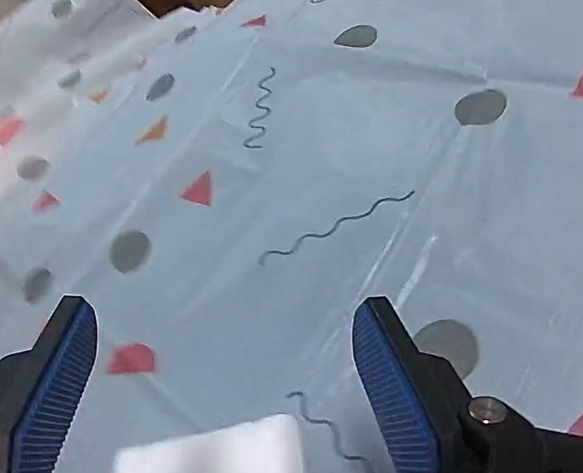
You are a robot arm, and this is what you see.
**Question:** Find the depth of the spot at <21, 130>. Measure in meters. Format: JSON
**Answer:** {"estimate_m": 0.481}

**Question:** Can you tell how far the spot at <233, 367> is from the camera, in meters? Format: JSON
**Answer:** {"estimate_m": 0.258}

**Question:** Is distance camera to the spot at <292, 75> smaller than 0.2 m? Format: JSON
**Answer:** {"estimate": false}

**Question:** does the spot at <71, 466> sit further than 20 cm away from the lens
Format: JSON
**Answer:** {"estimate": true}

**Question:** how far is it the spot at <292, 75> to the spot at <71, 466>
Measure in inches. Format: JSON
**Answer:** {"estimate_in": 11.5}

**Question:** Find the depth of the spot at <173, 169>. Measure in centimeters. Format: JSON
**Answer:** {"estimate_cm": 36.3}

